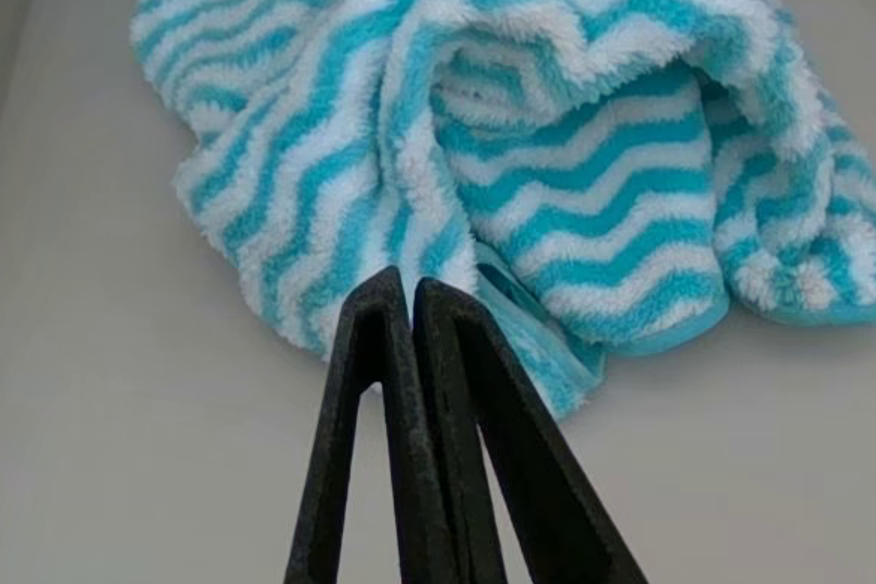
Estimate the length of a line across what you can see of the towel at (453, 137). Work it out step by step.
Actual span ≈ 18.2 cm
Opposite edges: (192, 218), (794, 32)
Span in the image = √((794 − 192)² + (218 − 32)²) = 630 px
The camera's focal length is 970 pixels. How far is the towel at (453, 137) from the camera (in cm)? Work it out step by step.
Distance = focal length × actual span / span in the image = 970 × 18.2 / 630 = 28.0 cm
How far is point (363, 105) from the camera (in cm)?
26.3
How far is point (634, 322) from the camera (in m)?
0.287
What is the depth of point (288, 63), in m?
0.296
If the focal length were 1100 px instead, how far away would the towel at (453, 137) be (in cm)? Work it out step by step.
Distance = focal length × actual span / span in the image = 1100 × 18.2 / 630 = 31.8 cm
